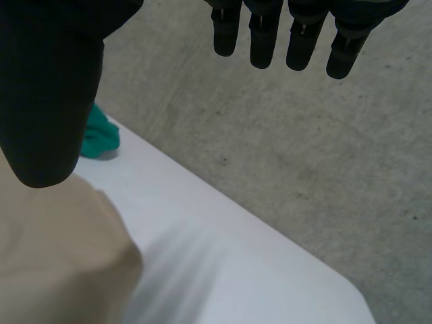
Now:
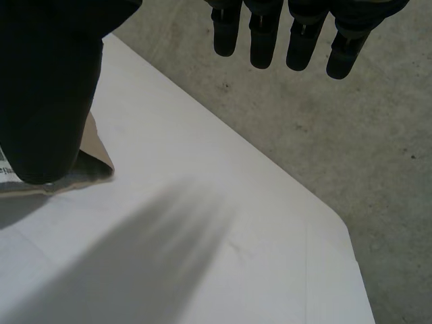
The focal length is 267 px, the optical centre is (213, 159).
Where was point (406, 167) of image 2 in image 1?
[410, 228]
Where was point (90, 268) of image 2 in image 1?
out of view
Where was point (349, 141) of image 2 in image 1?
[351, 206]
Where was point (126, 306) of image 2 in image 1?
out of view
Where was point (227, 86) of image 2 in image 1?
[224, 159]
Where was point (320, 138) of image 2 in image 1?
[321, 204]
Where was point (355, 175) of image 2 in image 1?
[361, 240]
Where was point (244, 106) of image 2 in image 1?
[243, 178]
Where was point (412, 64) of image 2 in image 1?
[397, 132]
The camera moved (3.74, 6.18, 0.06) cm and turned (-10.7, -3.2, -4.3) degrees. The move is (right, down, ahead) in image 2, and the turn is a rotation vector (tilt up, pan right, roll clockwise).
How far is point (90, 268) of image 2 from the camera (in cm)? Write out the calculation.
Same point in image 1: out of view, so can't triangulate
Estimated depth: about 20.3 cm
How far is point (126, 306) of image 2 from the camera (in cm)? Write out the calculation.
Same point in image 1: out of view, so can't triangulate
Estimated depth: about 19.8 cm
